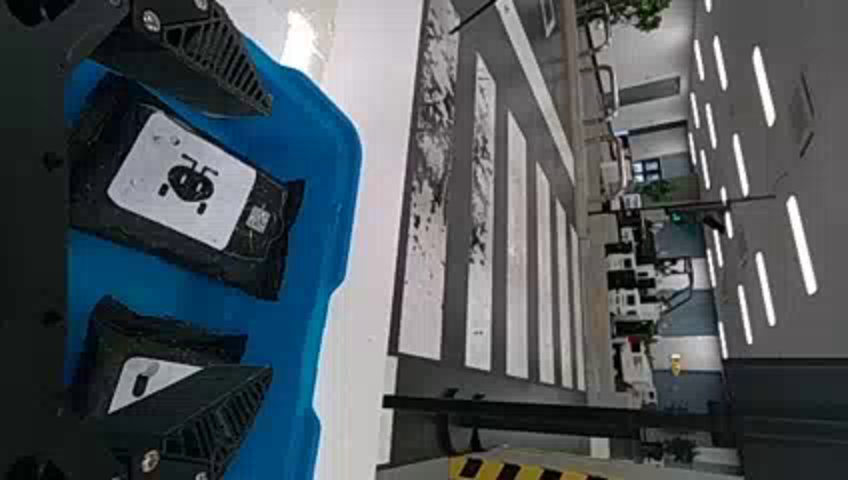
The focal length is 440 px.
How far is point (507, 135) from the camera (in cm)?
350.8
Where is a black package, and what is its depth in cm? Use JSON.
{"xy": [169, 195], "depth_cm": 22.7}
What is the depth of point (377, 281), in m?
0.457
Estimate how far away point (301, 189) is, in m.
0.303
